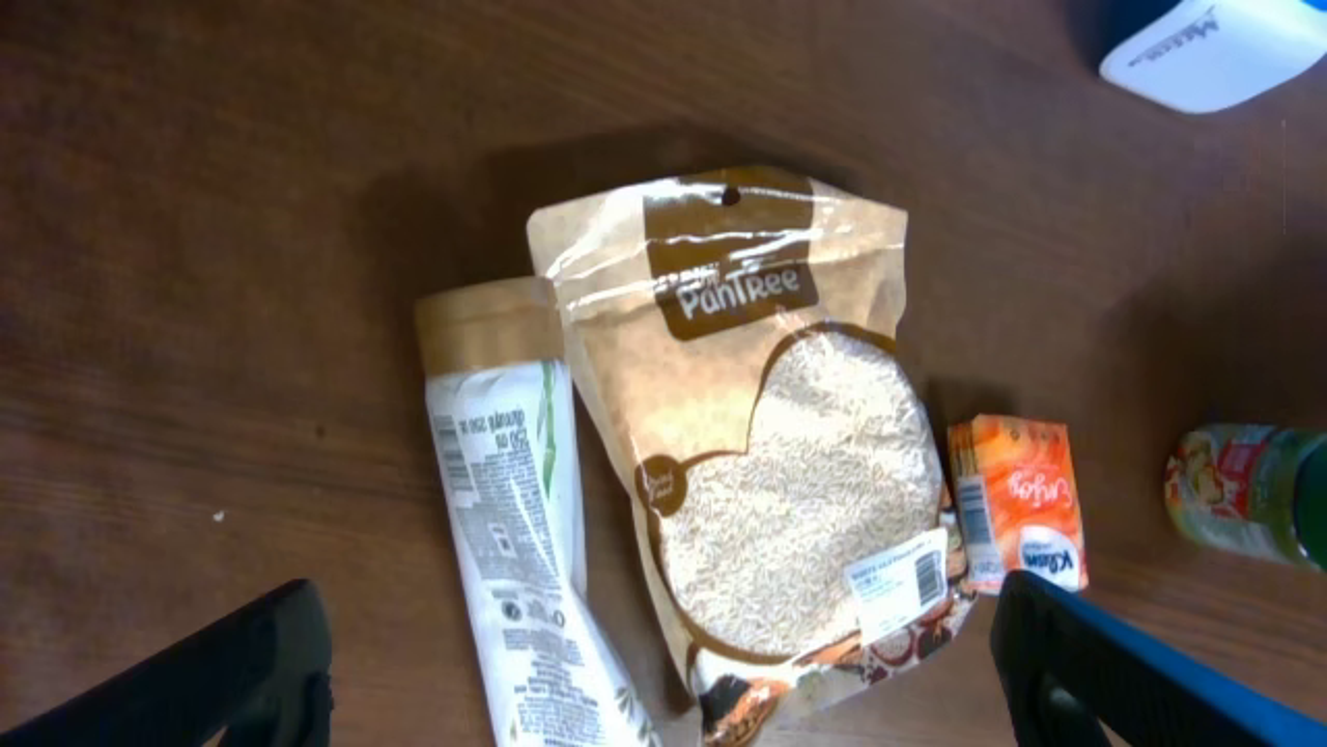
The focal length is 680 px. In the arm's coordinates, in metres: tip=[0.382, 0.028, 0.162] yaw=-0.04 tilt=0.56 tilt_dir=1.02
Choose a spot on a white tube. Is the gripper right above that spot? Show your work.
White tube: at (565, 702)
Going straight down, the gripper lands at: (545, 490)
Error right in the picture: about 0.009 m
Error up in the picture: about -0.075 m
Picture right, in the arm's axes = (cos(yaw), sin(yaw)) = (cos(-0.04), sin(-0.04)) = (0.999, -0.040)
Picture up, in the arm's axes = (-sin(yaw), cos(yaw)) = (0.040, 0.999)
Move = error right * picture right + error up * picture up = 0.009 * (0.999, -0.040) + (-0.075) * (0.040, 0.999) = (0.006, -0.075) m
New position = tip + move = (0.382, 0.028) + (0.006, -0.075) = (0.388, -0.047) m
Length of the move = sqrt(0.006^2 + (-0.075)^2) = 0.075 m
Lined up (within 0.02 m)? 0.075 >= 0.02, so no
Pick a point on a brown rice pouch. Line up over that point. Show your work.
Brown rice pouch: at (726, 270)
Going straight down, the gripper lands at: (545, 490)
Error right in the picture: about 0.075 m
Error up in the picture: about 0.081 m
Picture right, in the arm's axes = (cos(yaw), sin(yaw)) = (cos(-0.04), sin(-0.04)) = (0.999, -0.040)
Picture up, in the arm's axes = (-sin(yaw), cos(yaw)) = (0.040, 0.999)
Move = error right * picture right + error up * picture up = 0.075 * (0.999, -0.040) + 0.081 * (0.040, 0.999) = (0.078, 0.078) m
New position = tip + move = (0.382, 0.028) + (0.078, 0.078) = (0.460, 0.106) m
Length of the move = sqrt(0.078^2 + 0.078^2) = 0.110 m
Lined up before moving (within 0.02 m)? 0.110 >= 0.02, so no
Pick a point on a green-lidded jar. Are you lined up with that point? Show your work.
Green-lidded jar: at (1247, 469)
Going straight down, the gripper lands at: (545, 490)
Error right in the picture: about 0.342 m
Error up in the picture: about -0.002 m
Picture right, in the arm's axes = (cos(yaw), sin(yaw)) = (cos(-0.04), sin(-0.04)) = (0.999, -0.040)
Picture up, in the arm's axes = (-sin(yaw), cos(yaw)) = (0.040, 0.999)
Move = error right * picture right + error up * picture up = 0.342 * (0.999, -0.040) + (-0.002) * (0.040, 0.999) = (0.342, -0.016) m
New position = tip + move = (0.382, 0.028) + (0.342, -0.016) = (0.724, 0.012) m
Length of the move = sqrt(0.342^2 + (-0.016)^2) = 0.342 m
Lined up (within 0.02 m)? 0.342 >= 0.02, so no
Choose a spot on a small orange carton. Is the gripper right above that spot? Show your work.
Small orange carton: at (1010, 463)
Going straight down, the gripper lands at: (545, 490)
Error right in the picture: about 0.207 m
Error up in the picture: about 0.002 m
Picture right, in the arm's axes = (cos(yaw), sin(yaw)) = (cos(-0.04), sin(-0.04)) = (0.999, -0.040)
Picture up, in the arm's axes = (-sin(yaw), cos(yaw)) = (0.040, 0.999)
Move = error right * picture right + error up * picture up = 0.207 * (0.999, -0.040) + 0.002 * (0.040, 0.999) = (0.207, -0.006) m
New position = tip + move = (0.382, 0.028) + (0.207, -0.006) = (0.589, 0.022) m
Length of the move = sqrt(0.207^2 + (-0.006)^2) = 0.207 m
Lined up (within 0.02 m)? 0.207 >= 0.02, so no
